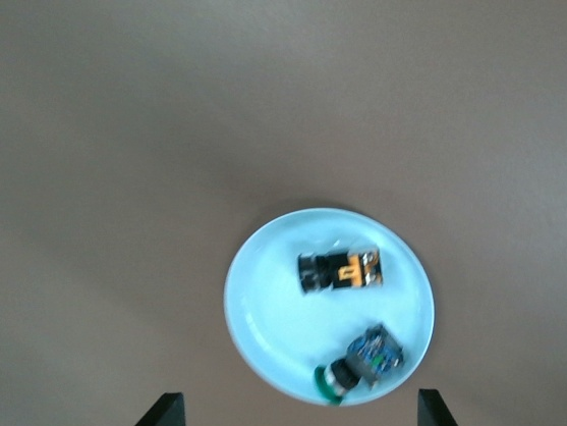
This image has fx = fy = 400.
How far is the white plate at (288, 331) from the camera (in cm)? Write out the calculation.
Physical size ≈ 18.7 cm
Opposite edges: (224, 301), (433, 311)
Apparent size = √((433 - 224)² + (311 - 301)²) = 209 px
Distance = focal length × physical size / apparent size = 400 × 18.7 / 209 = 35.8 cm
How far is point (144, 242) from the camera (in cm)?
37.8
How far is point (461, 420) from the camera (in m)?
0.368
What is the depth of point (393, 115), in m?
0.309
